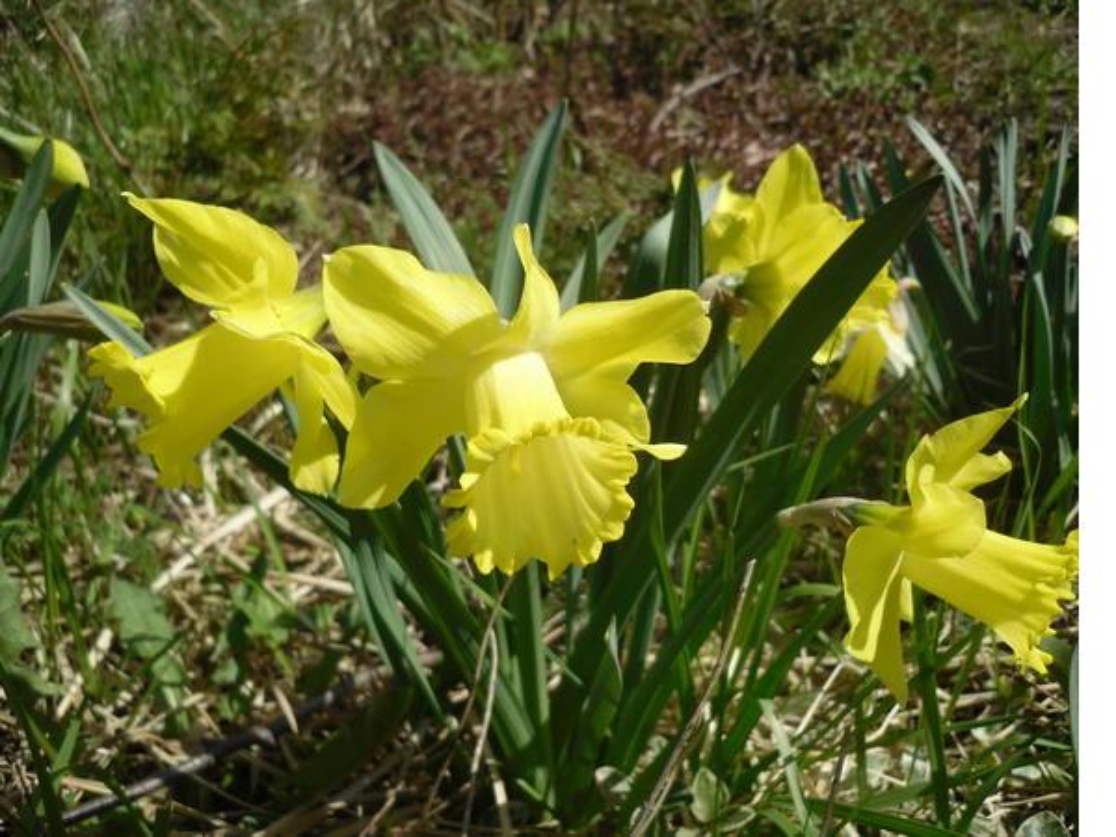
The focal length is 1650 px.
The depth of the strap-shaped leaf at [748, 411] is 40.8 centimeters.
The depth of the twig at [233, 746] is 47.8 centimeters.
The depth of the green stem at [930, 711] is 39.2 centimeters.
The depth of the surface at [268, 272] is 36.5 centimeters.
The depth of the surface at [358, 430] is 36.0 centimeters.
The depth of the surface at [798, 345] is 39.3 centimeters.
